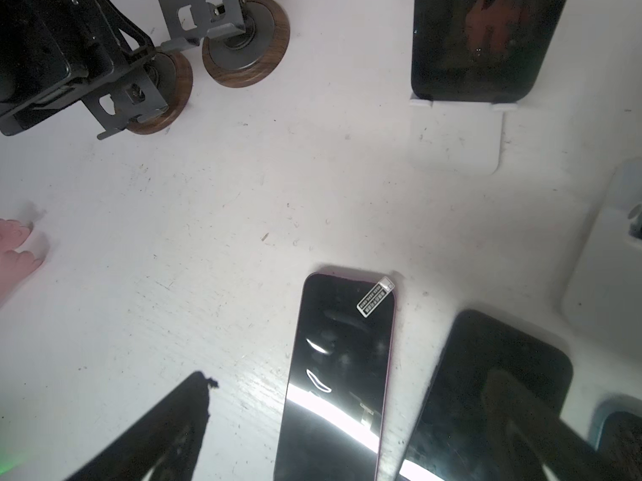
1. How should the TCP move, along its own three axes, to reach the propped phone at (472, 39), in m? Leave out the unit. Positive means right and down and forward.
(+0.066, -0.103, +0.120)
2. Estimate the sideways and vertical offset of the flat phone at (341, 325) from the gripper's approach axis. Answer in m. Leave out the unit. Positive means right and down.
(-0.007, +0.066)
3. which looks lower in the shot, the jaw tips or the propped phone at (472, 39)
The jaw tips
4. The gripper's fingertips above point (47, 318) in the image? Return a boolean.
False
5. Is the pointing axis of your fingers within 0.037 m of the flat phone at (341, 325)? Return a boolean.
False
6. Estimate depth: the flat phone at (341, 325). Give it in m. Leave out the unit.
0.208
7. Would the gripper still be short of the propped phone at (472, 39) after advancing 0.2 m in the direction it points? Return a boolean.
False
